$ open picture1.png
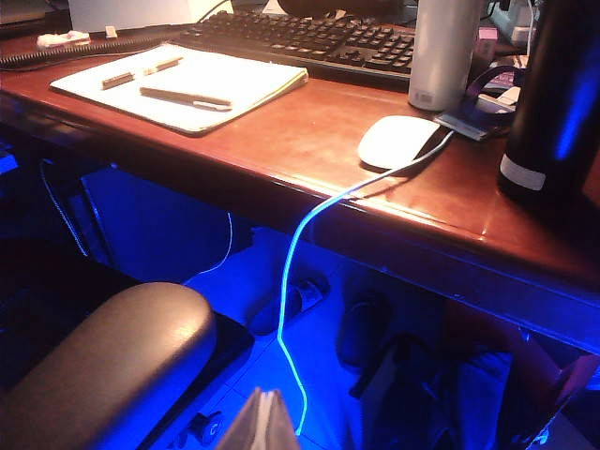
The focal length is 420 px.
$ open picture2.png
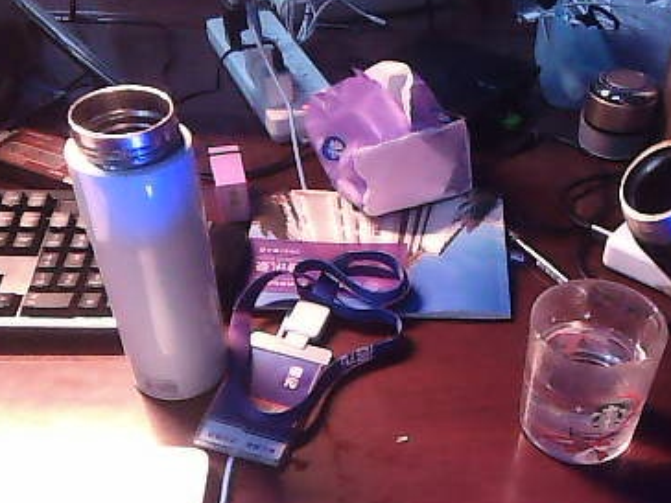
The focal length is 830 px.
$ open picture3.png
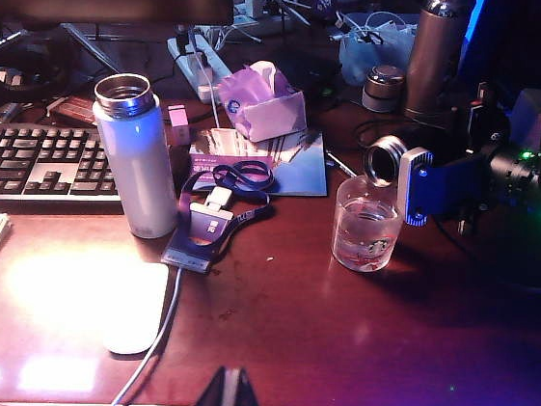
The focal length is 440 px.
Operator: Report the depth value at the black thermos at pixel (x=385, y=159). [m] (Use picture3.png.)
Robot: 0.445
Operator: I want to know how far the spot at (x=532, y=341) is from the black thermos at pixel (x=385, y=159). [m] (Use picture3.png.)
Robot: 0.254
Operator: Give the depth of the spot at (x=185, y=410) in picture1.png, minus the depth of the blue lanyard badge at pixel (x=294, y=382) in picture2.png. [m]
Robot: -0.124
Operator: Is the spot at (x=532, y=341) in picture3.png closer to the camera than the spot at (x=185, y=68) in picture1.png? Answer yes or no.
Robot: yes
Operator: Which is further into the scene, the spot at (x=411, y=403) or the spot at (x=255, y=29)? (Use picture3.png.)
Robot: spot at (x=255, y=29)
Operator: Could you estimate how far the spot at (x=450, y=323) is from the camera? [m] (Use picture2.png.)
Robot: 0.613
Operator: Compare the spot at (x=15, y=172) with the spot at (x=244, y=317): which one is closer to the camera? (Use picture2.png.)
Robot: spot at (x=244, y=317)
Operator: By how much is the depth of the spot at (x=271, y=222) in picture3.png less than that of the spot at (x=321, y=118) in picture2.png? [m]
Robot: 0.132
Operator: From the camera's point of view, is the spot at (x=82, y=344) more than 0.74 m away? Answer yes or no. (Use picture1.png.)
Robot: no
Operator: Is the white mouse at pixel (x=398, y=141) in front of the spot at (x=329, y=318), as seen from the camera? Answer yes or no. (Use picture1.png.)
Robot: yes
